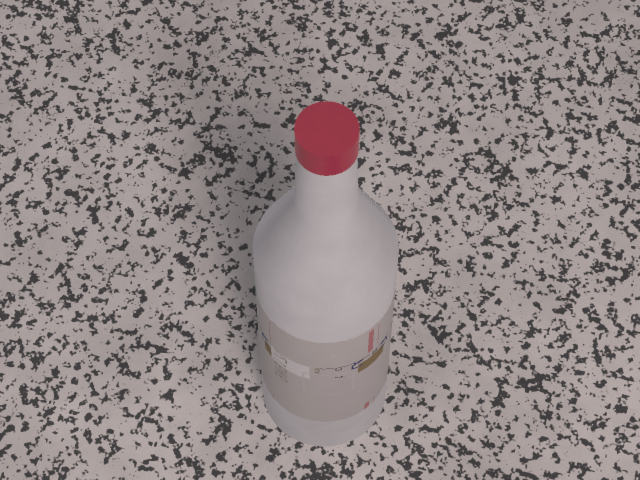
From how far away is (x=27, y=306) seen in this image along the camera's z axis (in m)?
1.042

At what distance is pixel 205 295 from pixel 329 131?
0.318 m

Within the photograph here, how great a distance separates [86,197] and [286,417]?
0.216 metres

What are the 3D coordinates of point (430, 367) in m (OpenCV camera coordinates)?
(0.069, 0.079, 1.022)

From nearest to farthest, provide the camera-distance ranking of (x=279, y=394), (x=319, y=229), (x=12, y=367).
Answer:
(x=319, y=229)
(x=279, y=394)
(x=12, y=367)

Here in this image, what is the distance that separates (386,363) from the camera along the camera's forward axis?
37.34 inches

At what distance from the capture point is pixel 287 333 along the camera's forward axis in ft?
2.848

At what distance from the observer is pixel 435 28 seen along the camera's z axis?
1.145 meters

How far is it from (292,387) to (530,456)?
0.164m

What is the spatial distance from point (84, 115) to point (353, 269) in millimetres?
354

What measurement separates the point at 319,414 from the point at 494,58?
1.030ft

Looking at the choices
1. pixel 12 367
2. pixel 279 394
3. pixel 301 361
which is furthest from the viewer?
pixel 12 367

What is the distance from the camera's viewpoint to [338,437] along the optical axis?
3.237ft

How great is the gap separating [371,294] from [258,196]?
0.260 metres

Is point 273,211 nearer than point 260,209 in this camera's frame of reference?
Yes

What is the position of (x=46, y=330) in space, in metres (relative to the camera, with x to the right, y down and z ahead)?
(-0.172, 0.057, 1.034)

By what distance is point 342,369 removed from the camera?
0.898m

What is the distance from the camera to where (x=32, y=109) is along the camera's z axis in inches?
43.80

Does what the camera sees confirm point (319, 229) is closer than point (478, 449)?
Yes

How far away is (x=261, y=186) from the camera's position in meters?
1.084

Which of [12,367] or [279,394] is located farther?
[12,367]

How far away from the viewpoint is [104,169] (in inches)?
42.92

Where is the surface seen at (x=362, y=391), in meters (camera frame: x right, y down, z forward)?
(0.024, 0.087, 0.939)
